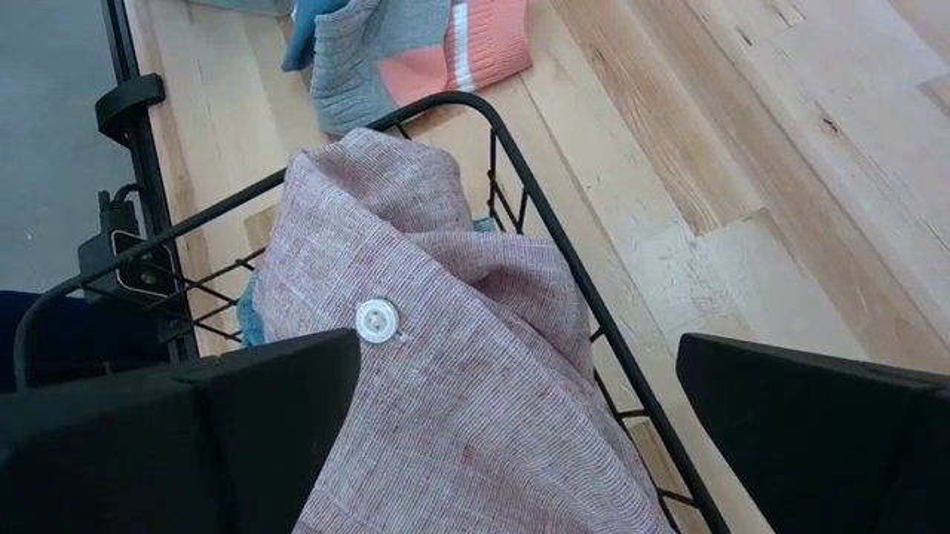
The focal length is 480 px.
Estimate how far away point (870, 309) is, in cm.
25.9
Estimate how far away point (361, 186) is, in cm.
17.7
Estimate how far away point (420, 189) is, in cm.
18.0
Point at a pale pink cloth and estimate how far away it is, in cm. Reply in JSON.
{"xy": [483, 447], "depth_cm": 14.9}
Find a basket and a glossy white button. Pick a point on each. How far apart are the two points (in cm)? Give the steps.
Basket: pixel (159, 304), depth ~ 31.3 cm
Glossy white button: pixel (377, 316), depth ~ 14.3 cm
Offset across the image ~ 17.9 cm
Depth offset = 31.3 - 14.3 = 17.0 cm
Straight-line distance = sqrt(offset across the image**2 + depth offset**2) = sqrt(17.9**2 + 17.0**2) = 24.7 cm
